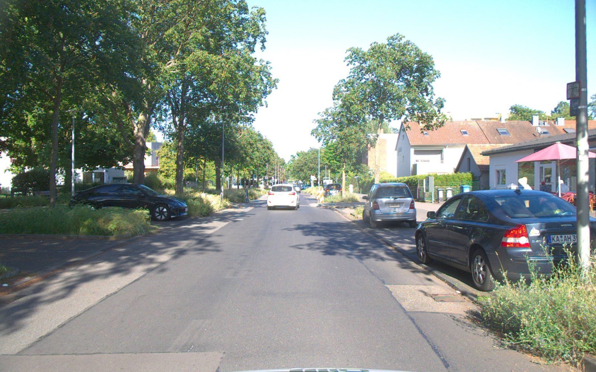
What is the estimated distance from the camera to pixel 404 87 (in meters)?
22.8

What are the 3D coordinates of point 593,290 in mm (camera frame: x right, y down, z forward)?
(2938, 1035, 5071)

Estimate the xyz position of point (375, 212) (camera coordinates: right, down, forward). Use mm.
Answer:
(2597, 1000, 17901)

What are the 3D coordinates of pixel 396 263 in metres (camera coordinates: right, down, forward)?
(1.89, 1.55, 10.09)

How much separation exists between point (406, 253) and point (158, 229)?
29.6 ft

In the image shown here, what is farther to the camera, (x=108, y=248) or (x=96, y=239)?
(x=96, y=239)

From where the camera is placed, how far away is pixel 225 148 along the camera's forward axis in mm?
41041

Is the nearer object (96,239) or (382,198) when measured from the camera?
(96,239)

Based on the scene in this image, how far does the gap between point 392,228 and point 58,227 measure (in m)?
10.8

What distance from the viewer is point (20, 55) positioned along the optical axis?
1080cm

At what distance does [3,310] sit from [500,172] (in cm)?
3438

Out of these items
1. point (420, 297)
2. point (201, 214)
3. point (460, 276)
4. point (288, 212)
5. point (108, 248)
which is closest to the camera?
point (420, 297)

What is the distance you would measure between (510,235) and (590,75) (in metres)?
2.19

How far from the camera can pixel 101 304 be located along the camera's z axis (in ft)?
22.0

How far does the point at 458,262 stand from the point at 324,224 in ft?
35.5

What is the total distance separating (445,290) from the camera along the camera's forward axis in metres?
7.76

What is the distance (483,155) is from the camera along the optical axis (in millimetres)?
39759

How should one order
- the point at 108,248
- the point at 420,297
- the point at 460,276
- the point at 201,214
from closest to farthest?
the point at 420,297, the point at 460,276, the point at 108,248, the point at 201,214

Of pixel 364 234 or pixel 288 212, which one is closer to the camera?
pixel 364 234

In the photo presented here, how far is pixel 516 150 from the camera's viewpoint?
3292cm

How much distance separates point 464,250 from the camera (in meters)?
8.29

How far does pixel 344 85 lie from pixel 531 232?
58.4ft

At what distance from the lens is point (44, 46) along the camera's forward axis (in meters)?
12.0
